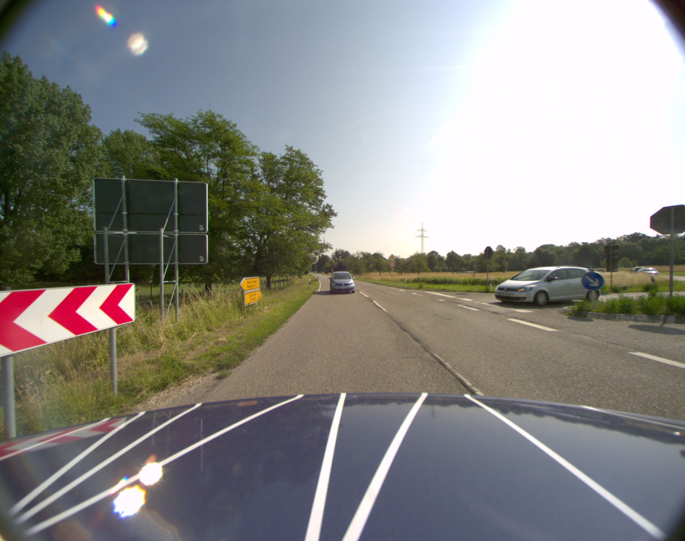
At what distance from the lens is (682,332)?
235 inches

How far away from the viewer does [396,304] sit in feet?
38.2

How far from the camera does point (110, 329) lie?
302 centimetres

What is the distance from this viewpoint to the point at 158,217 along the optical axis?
18.2 ft

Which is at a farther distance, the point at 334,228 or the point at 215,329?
the point at 334,228

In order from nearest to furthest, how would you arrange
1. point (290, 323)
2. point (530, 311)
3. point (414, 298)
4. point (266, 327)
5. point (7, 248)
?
point (266, 327), point (290, 323), point (530, 311), point (414, 298), point (7, 248)

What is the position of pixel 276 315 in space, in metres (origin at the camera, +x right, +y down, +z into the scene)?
(-2.57, 1.63, 9.22)

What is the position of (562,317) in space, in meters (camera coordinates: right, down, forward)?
(7.03, 1.43, 7.73)

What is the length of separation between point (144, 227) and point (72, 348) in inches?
153

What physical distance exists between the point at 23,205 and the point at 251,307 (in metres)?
54.8

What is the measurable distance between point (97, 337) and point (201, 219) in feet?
11.6

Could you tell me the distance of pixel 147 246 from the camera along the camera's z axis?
5.54 m

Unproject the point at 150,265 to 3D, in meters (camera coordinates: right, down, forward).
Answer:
(-4.47, -0.18, 5.56)

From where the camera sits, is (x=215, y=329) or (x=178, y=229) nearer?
(x=178, y=229)

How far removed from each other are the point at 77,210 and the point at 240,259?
3365 centimetres

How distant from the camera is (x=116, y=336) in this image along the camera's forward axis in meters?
3.12

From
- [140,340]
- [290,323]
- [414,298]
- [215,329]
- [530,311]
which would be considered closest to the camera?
[140,340]

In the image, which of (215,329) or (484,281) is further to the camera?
(484,281)

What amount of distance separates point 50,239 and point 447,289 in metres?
50.6

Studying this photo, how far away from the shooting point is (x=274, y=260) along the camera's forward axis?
24.8m

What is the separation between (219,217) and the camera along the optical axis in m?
26.6

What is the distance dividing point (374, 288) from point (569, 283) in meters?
14.0

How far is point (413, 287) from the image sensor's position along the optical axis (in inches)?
802
